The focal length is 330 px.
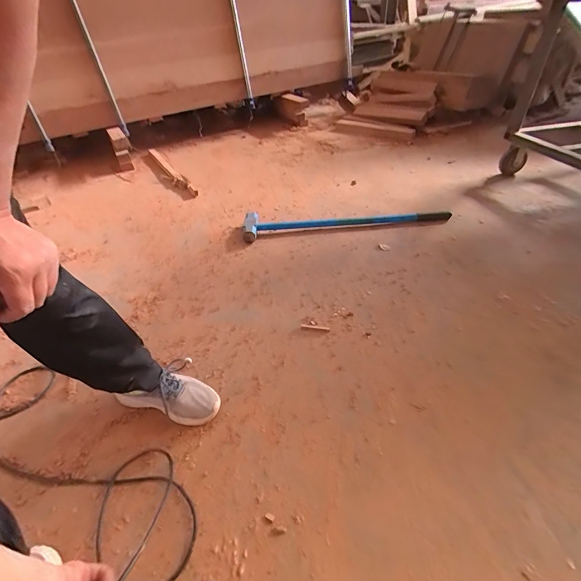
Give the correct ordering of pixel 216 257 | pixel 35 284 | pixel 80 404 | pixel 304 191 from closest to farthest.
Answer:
pixel 35 284, pixel 80 404, pixel 216 257, pixel 304 191

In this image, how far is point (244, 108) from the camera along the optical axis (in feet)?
7.586

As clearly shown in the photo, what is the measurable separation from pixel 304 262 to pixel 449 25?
124.3 cm

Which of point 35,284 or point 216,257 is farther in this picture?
point 216,257

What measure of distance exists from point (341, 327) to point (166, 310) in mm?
573

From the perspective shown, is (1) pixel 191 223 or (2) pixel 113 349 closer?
(2) pixel 113 349

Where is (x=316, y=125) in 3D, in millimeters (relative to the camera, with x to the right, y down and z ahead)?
(173, -1101, 2201)

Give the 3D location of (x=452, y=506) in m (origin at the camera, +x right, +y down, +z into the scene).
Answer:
(0.313, 0.419, 0.640)

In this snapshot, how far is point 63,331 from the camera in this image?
1.621 feet

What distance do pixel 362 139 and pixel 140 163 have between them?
137.0 cm

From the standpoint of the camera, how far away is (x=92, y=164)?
6.255 feet

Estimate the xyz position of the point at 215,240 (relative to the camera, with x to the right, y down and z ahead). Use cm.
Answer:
(-31.0, -20.7, 136.5)

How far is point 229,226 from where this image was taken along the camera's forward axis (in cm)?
143.1

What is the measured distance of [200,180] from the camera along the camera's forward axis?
74.02 inches

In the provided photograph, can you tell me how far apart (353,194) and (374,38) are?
121.1 cm

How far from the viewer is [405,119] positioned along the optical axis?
77.76 inches

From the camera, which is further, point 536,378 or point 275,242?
point 275,242

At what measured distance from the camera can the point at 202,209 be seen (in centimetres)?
156.3

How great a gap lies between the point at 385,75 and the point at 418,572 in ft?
7.731

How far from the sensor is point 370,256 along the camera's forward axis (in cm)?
126.9

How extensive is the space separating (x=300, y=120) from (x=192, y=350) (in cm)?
182.4

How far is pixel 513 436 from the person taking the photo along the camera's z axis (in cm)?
73.6

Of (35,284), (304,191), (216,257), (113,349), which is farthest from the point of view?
(304,191)
